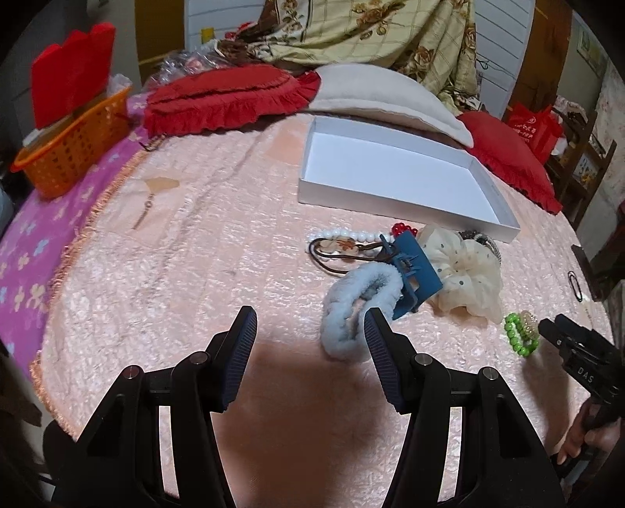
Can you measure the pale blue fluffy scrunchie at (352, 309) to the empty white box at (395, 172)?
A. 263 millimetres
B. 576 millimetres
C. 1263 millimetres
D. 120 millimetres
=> A
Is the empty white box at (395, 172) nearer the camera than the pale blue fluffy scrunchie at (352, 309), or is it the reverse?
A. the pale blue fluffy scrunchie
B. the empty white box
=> A
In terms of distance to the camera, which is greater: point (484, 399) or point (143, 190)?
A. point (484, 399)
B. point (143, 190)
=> B
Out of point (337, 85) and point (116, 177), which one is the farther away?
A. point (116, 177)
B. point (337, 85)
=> B
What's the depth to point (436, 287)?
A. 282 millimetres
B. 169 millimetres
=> B
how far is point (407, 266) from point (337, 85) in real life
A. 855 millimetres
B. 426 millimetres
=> B
